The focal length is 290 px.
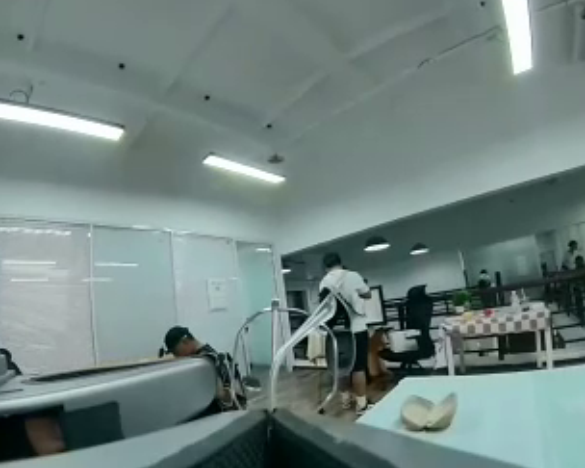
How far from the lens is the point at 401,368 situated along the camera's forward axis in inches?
125.55

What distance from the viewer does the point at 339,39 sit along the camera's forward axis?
271.7 centimetres

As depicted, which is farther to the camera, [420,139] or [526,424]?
[420,139]

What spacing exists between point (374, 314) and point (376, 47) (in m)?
2.866

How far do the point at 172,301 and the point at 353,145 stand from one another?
343.4cm

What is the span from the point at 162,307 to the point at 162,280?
34.1cm

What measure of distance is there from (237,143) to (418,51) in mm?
2546

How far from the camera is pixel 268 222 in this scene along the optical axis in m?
5.061

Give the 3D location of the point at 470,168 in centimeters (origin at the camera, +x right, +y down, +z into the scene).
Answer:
(218.3, -84.0, 331.0)

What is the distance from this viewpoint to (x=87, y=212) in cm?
294.0

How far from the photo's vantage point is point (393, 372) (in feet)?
11.071

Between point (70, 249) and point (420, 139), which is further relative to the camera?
point (420, 139)

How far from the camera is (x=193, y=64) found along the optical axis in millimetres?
2716

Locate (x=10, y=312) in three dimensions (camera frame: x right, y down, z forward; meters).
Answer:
(-2.762, 0.697, 2.043)

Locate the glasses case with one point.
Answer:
(430, 413)

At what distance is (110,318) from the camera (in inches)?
108.68

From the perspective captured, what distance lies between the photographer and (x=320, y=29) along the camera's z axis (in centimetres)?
258.5

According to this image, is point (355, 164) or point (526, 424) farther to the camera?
point (355, 164)
